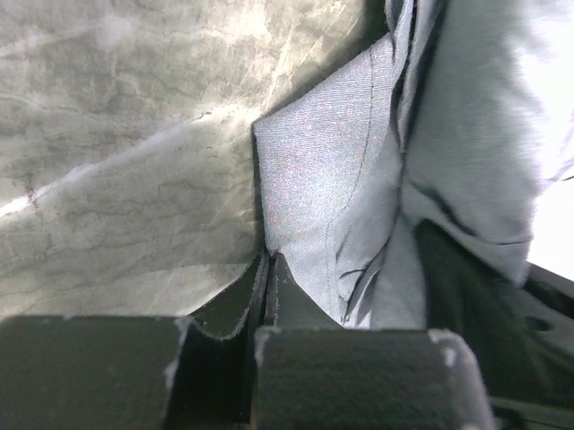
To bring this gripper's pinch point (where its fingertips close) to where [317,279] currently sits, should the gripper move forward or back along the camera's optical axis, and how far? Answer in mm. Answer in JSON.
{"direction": "forward", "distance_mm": 27}

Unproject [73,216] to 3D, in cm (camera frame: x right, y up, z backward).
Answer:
(-5.4, 0.0, -8.8)

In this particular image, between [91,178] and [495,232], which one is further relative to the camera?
[495,232]

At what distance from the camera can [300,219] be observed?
0.138 meters

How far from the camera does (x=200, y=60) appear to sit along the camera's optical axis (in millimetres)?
87

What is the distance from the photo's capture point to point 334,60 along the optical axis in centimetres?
11.7

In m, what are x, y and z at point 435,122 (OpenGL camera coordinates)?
(0.058, 0.037, -0.134)

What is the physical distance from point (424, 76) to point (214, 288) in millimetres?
116

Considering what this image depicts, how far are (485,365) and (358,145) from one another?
0.088 meters

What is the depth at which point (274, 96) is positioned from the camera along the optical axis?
4.29 inches

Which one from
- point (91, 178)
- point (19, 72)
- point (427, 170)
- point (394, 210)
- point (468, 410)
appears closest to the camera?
point (468, 410)

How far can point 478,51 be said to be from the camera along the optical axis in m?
0.110

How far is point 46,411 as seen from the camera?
0.093 feet

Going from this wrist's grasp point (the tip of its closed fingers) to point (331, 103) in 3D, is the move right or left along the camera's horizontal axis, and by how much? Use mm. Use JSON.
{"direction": "right", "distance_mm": 21}

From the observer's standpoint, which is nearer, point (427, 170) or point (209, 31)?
point (209, 31)

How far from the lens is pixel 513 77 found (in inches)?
4.17

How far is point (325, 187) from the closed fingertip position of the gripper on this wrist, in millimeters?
39

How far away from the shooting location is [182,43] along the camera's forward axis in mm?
82

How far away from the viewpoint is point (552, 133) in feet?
0.362

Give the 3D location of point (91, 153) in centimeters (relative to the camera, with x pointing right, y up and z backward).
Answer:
(-4.6, 1.5, -8.3)

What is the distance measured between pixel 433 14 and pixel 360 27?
0.024m

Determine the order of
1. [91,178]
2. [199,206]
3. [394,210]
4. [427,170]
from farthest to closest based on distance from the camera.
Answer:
[394,210], [427,170], [199,206], [91,178]

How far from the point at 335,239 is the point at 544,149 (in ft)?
0.287

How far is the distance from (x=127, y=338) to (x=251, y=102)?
8.6 centimetres

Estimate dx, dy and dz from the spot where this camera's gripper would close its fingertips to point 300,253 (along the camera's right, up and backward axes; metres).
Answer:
(0.013, 0.002, -0.006)

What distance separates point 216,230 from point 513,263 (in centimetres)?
10.9

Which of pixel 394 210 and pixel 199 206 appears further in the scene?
pixel 394 210
